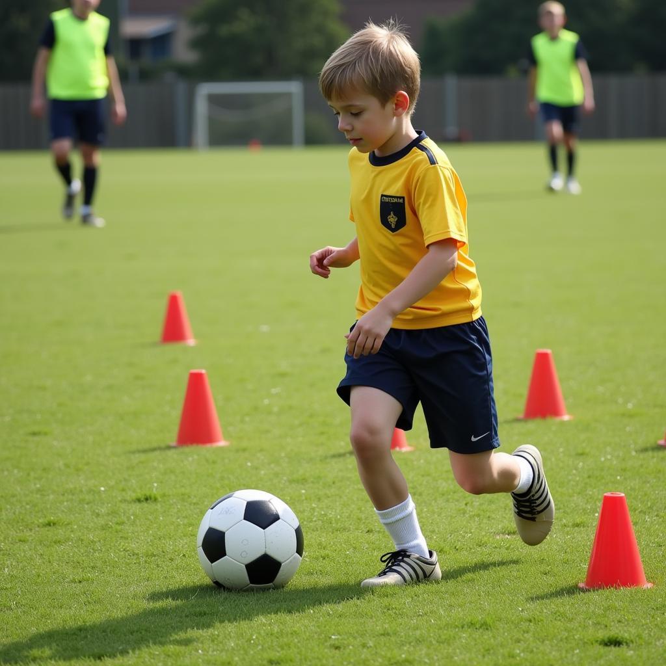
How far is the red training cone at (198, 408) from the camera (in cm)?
1118.7
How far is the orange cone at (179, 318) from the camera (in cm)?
1625.0
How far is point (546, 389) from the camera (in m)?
11.812
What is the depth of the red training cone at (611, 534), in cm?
717.6
